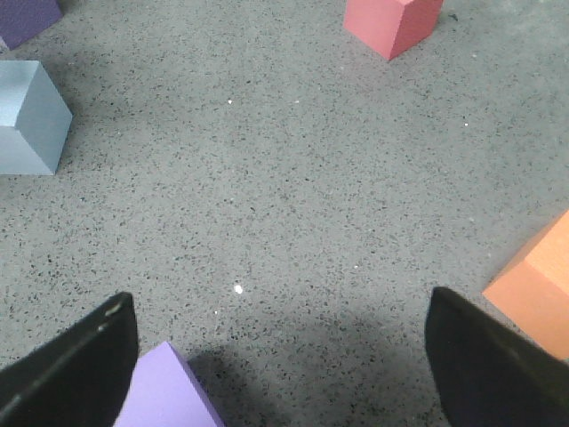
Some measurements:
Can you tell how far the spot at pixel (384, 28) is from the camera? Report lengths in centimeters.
38.9 centimeters from the camera.
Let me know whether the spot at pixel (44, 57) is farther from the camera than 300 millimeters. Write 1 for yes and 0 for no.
1
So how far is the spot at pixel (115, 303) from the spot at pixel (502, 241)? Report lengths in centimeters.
Around 29.5 centimeters.
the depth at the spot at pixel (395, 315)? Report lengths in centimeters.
About 29.3 centimeters from the camera.
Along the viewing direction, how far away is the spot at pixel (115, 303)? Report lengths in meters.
0.104 meters, roughly.
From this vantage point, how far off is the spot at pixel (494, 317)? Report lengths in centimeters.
It's roughly 29.3 centimeters from the lens.
